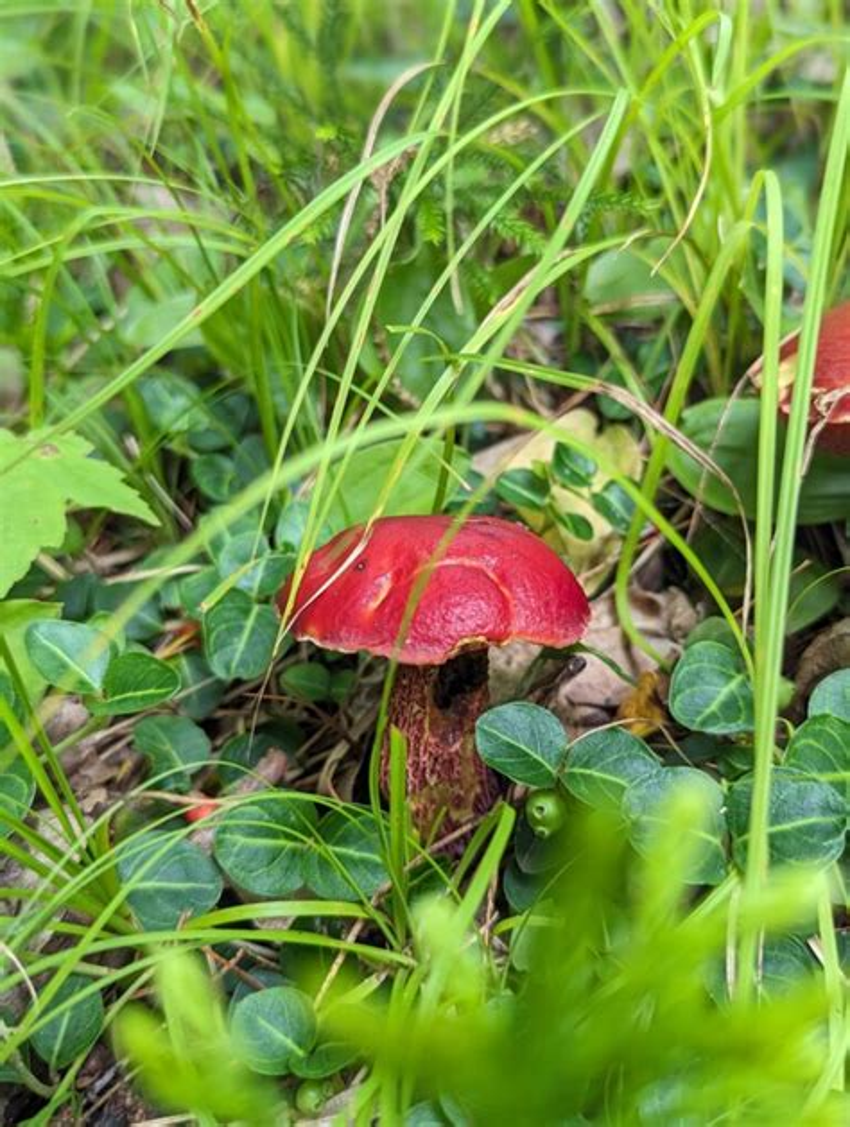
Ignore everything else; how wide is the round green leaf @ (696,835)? The round green leaf @ (696,835): about 1.7 centimetres.
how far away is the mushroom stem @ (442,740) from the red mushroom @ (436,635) Roughly 4.3 centimetres.
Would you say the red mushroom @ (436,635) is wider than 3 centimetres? yes
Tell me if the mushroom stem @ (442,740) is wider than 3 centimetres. no
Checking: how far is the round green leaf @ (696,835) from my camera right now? The round green leaf @ (696,835) sits about 26.1 centimetres away.
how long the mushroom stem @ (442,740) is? Looks like 3.2 centimetres.
